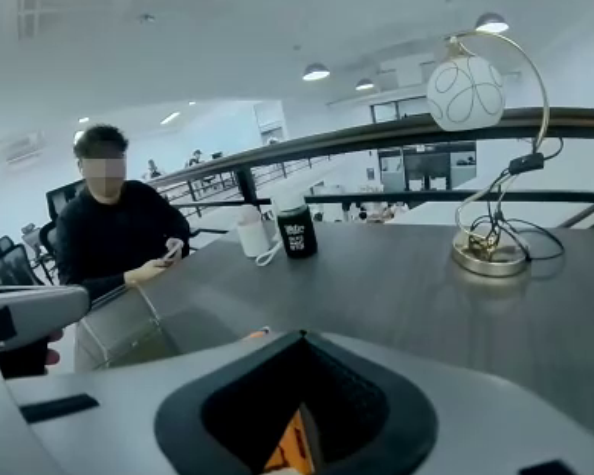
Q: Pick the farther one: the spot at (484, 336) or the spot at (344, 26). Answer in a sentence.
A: I think the spot at (344, 26).
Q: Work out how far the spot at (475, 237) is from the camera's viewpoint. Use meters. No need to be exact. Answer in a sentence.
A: The depth is 0.4 m.
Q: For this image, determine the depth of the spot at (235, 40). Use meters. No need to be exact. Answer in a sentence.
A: The spot at (235, 40) sits about 2.9 m away.
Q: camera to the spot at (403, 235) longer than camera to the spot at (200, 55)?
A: No
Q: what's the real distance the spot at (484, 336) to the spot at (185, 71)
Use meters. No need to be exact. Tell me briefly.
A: Around 4.2 m.
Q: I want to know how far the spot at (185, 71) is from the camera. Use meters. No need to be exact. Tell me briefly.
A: 2.9 m, roughly.
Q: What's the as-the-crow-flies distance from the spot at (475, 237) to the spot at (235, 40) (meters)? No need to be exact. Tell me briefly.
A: About 4.2 m apart.
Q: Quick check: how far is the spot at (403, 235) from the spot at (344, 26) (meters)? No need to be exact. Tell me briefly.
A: roughly 4.7 m
